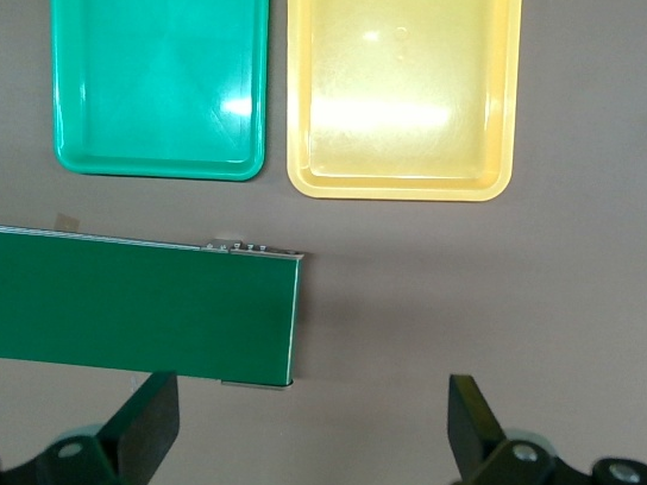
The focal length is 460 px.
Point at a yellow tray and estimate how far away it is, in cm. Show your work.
Pixel: (401, 62)
Edge pixels: (288, 64), (517, 66)
Apparent size = √((517 - 288)² + (66 - 64)²) = 229 px
Actual size ≈ 26.8 cm
Distance from the camera = focal length · actual size / apparent size = 460 · 26.8 / 229 = 53.8 cm
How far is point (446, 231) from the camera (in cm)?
57.9
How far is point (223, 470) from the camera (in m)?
0.622
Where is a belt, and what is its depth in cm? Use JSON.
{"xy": [124, 304], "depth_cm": 52.2}
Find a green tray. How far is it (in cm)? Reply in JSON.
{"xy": [161, 50], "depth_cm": 55.8}
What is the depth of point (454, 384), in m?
0.142
